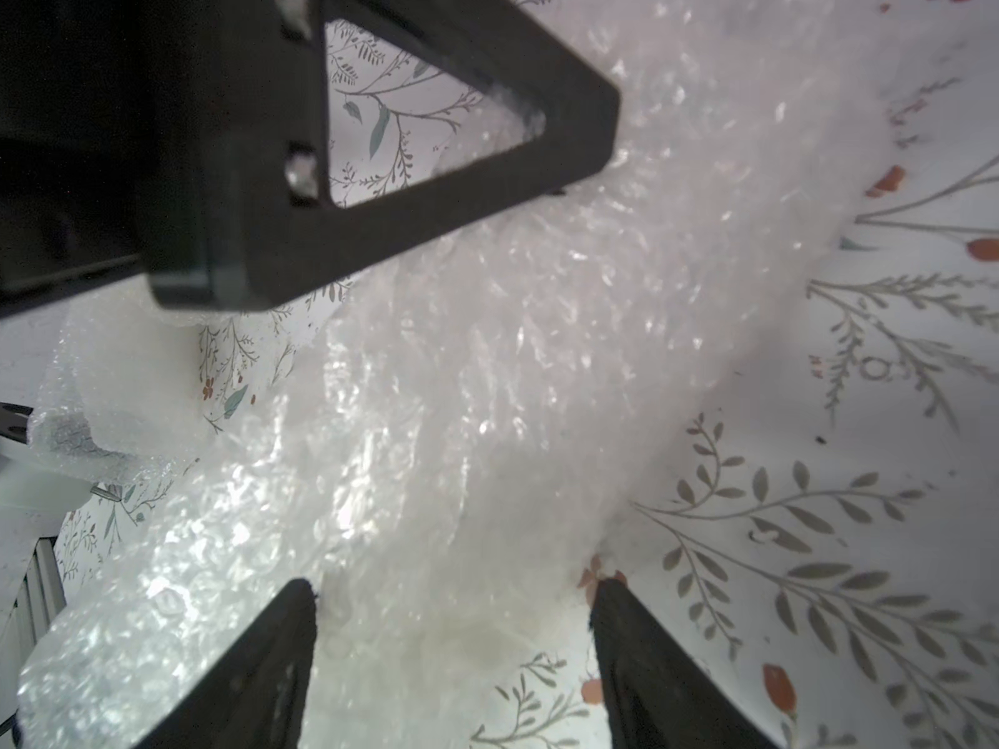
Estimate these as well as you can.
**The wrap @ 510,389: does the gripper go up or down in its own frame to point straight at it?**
Up

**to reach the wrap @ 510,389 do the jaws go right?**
Yes

